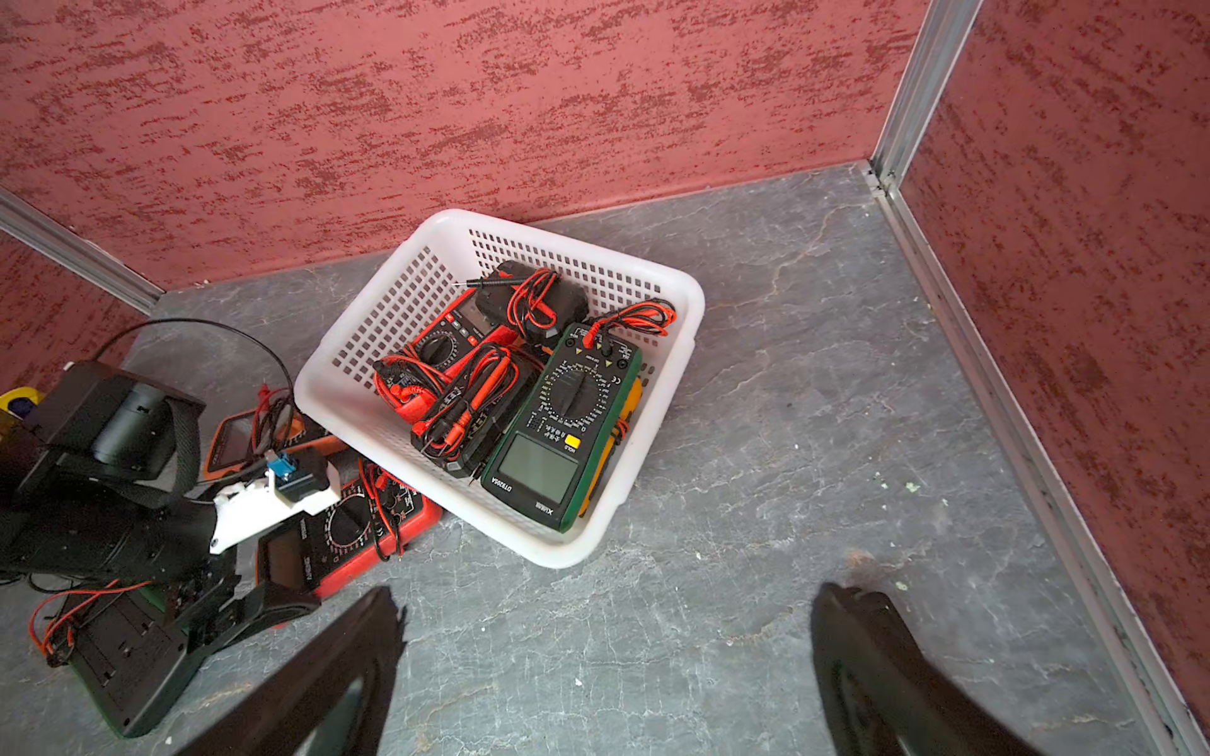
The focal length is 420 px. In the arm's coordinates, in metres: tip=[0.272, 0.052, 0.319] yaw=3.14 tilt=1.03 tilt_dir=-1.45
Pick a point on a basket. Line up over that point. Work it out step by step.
Basket: at (689, 307)
Where the gripper would land: (674, 644)
Gap right in the image ~ 0.040 m
Gap up in the image ~ 0.237 m
Image right, in the arm's axes = (cos(yaw), sin(yaw)) = (cos(3.14), sin(3.14)) = (-1.000, 0.002)
Image up, in the arm's axes = (-sin(yaw), cos(yaw)) = (-0.002, -1.000)
Move = gap right * image right + gap up * image up = 0.040 * (-1.000, 0.002) + 0.237 * (-0.002, -1.000) = (-0.040, -0.237) m
Target = tip + move = (0.272, 0.052) + (-0.040, -0.237) = (0.232, -0.185) m
Length of the move = sqrt((-0.040)**2 + (-0.237)**2) = 0.240 m
Lined up to begin with (within 0.02 m)? 0.240 >= 0.02, so no
